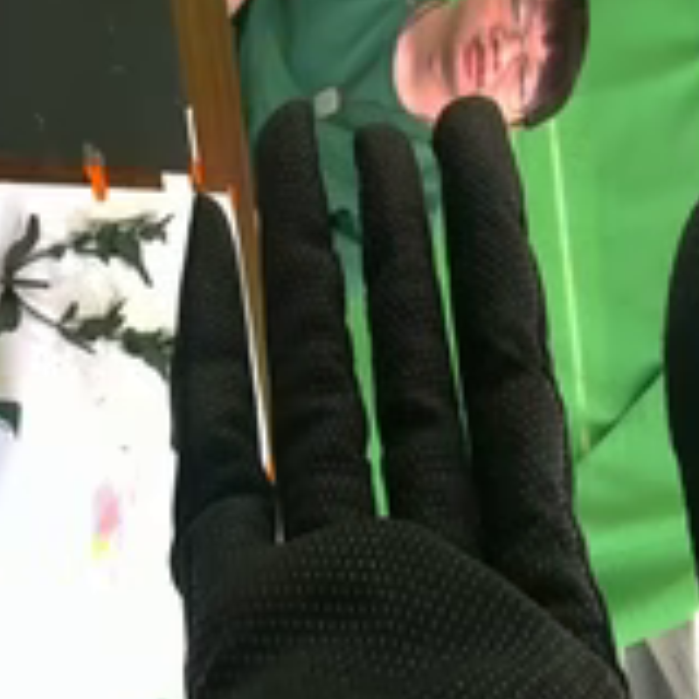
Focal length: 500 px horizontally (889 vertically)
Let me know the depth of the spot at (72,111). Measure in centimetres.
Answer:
Its depth is about 27.2 cm.
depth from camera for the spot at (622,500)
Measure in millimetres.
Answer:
Approximately 1265 mm.
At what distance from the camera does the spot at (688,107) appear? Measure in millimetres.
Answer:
It's 1280 mm away.
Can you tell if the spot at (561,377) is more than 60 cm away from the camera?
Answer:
yes
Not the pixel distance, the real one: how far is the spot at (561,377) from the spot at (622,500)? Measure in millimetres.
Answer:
Looks like 236 mm.
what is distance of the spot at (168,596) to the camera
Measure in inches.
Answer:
About 12.2 in from the camera.
